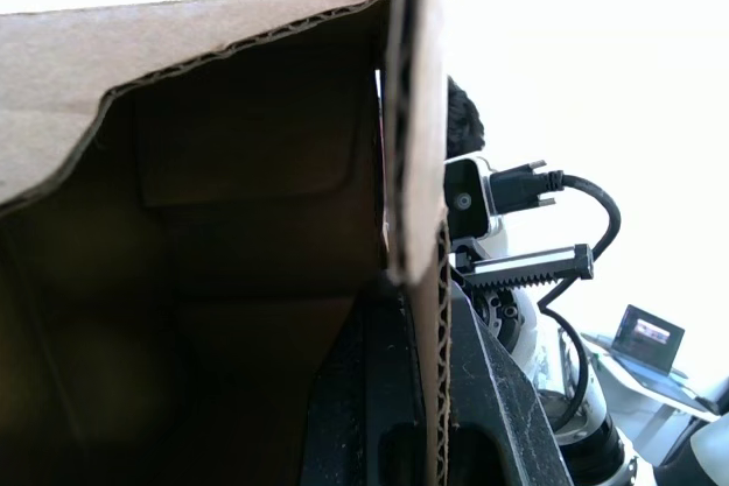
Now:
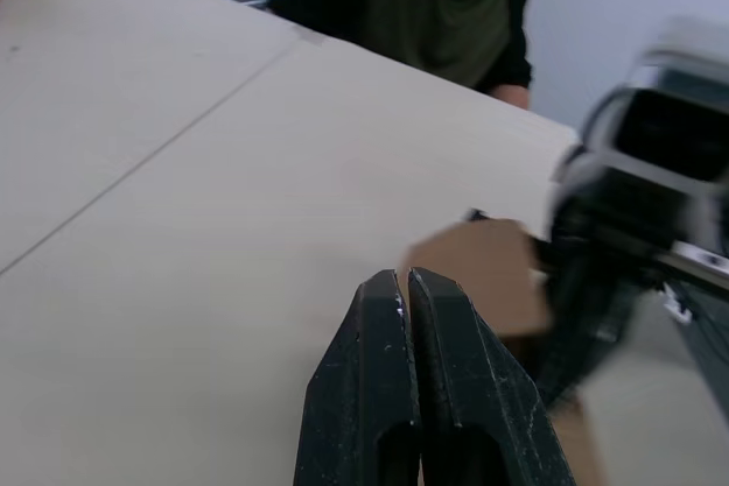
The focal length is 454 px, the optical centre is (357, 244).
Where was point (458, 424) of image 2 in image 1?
on the gripper
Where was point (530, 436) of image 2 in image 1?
on the gripper
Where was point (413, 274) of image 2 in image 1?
on the gripper
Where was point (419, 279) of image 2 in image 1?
on the gripper
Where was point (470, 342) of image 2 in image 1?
on the gripper
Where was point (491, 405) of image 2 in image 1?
on the gripper
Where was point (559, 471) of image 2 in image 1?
on the gripper
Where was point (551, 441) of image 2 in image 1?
on the gripper
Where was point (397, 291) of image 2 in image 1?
on the gripper
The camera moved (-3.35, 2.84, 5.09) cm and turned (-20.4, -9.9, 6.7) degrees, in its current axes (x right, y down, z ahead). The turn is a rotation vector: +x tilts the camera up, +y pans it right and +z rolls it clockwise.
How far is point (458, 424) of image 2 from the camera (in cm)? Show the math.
In image 1: it moves with the camera, so can't triangulate
Estimated depth ~ 5.7 cm
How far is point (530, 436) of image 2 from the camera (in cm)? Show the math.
In image 1: it moves with the camera, so can't triangulate
Estimated depth ~ 5.8 cm
